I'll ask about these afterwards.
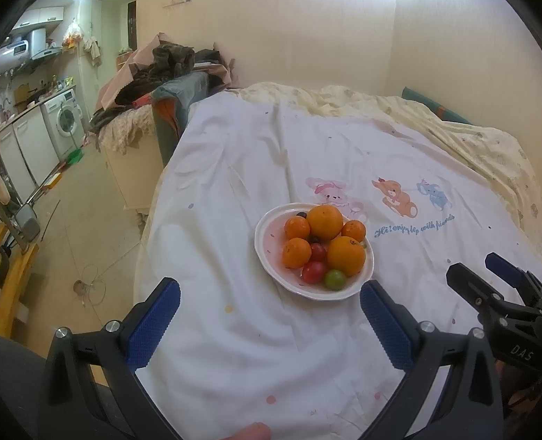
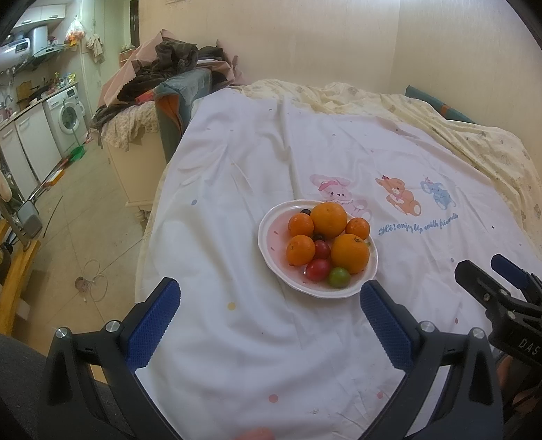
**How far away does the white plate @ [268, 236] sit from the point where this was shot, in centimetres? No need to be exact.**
33

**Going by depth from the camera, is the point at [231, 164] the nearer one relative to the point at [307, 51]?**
Yes

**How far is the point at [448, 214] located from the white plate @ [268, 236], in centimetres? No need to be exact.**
46

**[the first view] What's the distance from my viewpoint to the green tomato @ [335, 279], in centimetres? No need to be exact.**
28

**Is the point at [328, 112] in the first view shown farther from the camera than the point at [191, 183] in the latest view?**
Yes

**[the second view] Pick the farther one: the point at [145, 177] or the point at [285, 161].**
point at [145, 177]

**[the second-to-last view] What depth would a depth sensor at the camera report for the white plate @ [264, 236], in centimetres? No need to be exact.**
34

